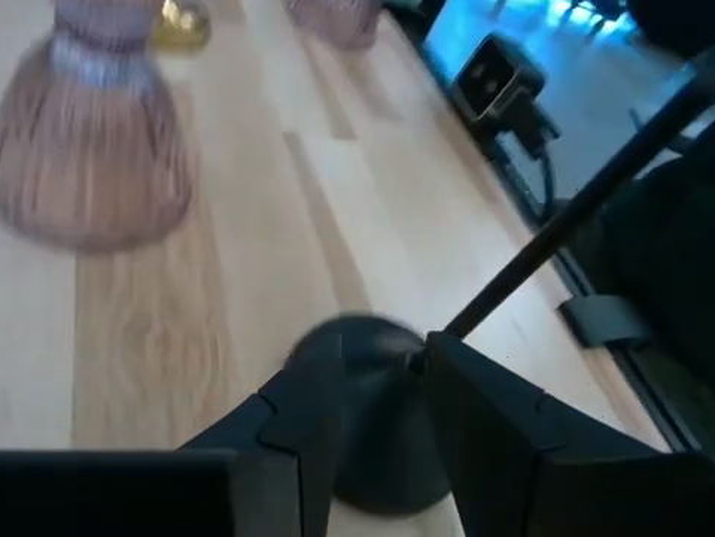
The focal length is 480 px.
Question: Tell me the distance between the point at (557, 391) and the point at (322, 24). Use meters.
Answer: roughly 0.283 m

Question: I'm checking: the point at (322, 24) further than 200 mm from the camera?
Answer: yep

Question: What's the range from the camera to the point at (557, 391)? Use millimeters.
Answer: roughly 215 mm

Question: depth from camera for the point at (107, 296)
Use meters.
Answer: roughly 0.154 m

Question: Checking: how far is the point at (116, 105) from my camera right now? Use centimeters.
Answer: roughly 14.5 cm

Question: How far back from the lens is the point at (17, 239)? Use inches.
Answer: roughly 6.0 in

